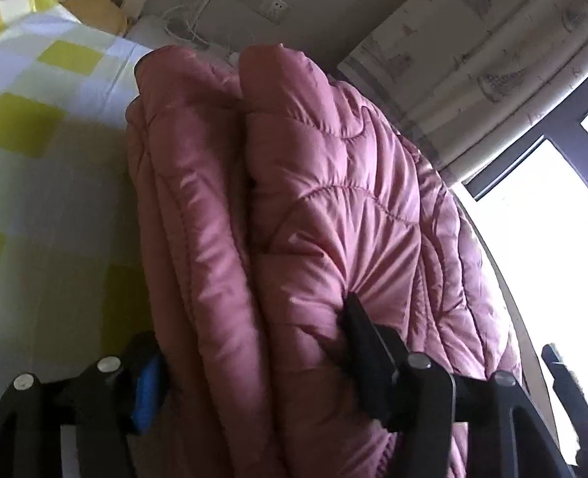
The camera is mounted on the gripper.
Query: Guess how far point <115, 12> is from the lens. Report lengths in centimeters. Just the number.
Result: 58.9
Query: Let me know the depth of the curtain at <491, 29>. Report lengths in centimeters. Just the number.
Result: 60.6
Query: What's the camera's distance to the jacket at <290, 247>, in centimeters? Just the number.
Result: 9.9
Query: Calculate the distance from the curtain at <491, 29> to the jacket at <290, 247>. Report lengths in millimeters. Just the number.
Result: 967
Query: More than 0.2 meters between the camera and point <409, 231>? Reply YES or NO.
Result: NO
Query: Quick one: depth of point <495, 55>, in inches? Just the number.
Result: 23.8
